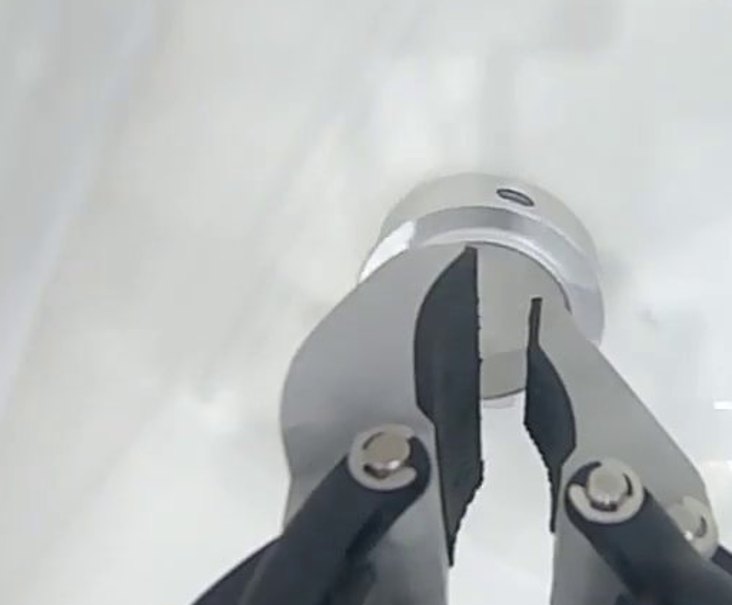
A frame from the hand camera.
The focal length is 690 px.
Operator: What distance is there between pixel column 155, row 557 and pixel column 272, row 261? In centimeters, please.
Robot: 11.4 centimeters
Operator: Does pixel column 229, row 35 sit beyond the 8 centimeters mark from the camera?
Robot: yes
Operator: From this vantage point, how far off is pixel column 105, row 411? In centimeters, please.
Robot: 18.6 centimeters
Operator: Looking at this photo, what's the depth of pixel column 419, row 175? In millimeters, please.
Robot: 135 millimeters
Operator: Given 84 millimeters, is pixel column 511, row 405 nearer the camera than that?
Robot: no
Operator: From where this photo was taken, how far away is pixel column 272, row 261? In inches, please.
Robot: 6.0 inches
